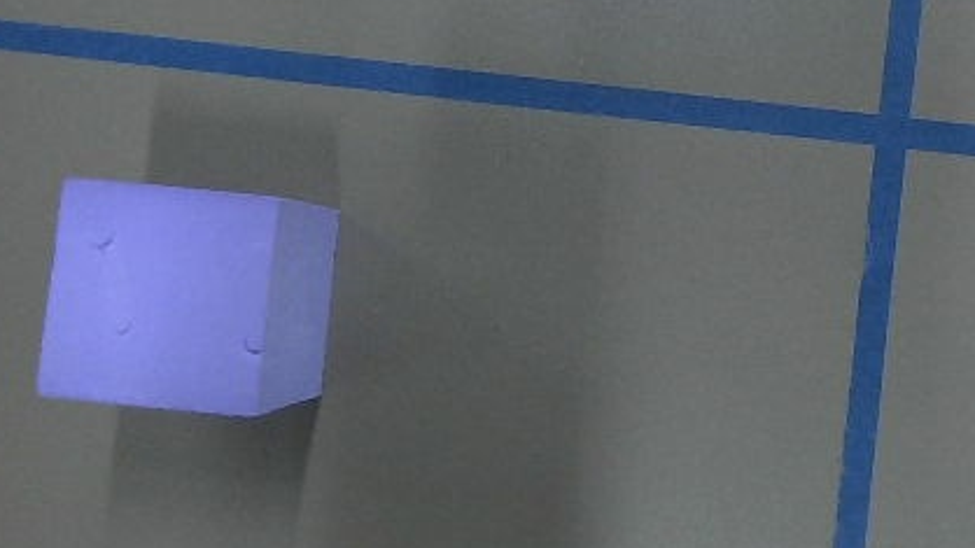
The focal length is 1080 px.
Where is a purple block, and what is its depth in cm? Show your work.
Position in the image: (190, 299)
Edges: (52, 286), (328, 313)
Apparent size = √((328 - 52)² + (313 - 286)²) = 277 px
Actual size ≈ 8.0 cm
Distance from the camera = focal length · actual size / apparent size = 1080 · 8.0 / 277 = 31.2 cm
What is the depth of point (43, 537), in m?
0.350
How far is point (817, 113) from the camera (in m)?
0.351
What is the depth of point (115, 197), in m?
0.295
